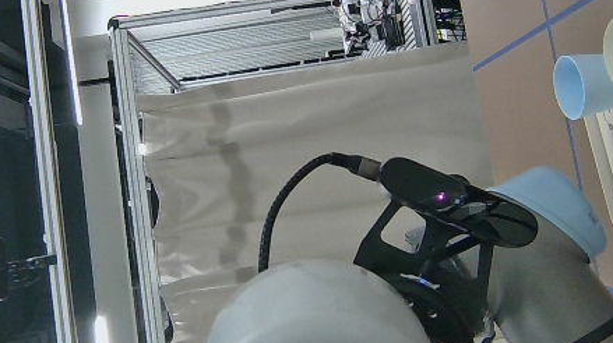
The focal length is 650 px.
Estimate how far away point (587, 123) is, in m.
0.890
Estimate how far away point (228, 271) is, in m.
1.918
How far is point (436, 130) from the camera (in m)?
1.951
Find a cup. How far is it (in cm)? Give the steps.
Position in the image: (585, 88)
Endpoints: (588, 55), (605, 108)
Size in the image = √((605 - 588)² + (108 - 55)²) = 56 px
Actual size ≈ 6.2 cm
Distance = focal length · actual size / size in the image = 650 · 6.2 / 56 = 72.0 cm
